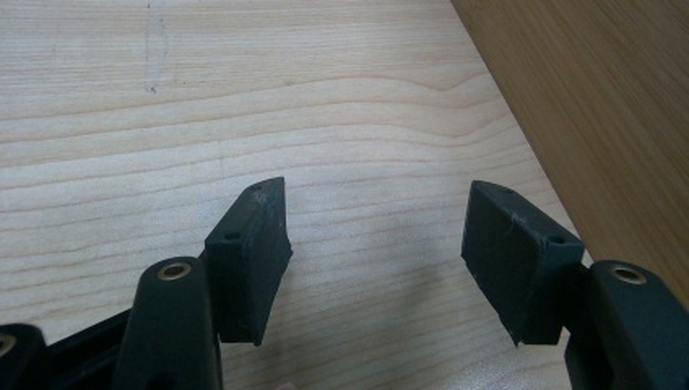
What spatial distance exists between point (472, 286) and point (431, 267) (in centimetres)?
1.4

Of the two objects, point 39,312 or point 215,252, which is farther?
point 39,312

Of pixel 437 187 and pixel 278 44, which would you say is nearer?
pixel 437 187

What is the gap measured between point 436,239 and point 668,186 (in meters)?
0.064

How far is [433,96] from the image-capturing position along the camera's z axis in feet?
0.491

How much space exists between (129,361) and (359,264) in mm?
75

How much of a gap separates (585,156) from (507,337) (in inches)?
2.54

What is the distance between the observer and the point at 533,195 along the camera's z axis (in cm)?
13.0

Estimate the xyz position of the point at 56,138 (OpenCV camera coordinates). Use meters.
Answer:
(-0.106, -0.021, 0.129)

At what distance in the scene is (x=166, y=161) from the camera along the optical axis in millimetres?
127

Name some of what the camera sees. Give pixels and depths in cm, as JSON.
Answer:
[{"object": "worktop", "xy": [163, 122], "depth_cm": 13.5}]

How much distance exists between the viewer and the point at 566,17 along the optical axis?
11.5 cm

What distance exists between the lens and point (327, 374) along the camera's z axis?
0.099 metres

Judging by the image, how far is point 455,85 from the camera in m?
0.154

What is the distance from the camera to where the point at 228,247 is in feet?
0.223

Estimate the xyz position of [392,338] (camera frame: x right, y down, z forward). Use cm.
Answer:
(1.4, 4.2, 10.4)

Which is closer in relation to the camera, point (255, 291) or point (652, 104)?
point (255, 291)

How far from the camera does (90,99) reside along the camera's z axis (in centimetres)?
13.8
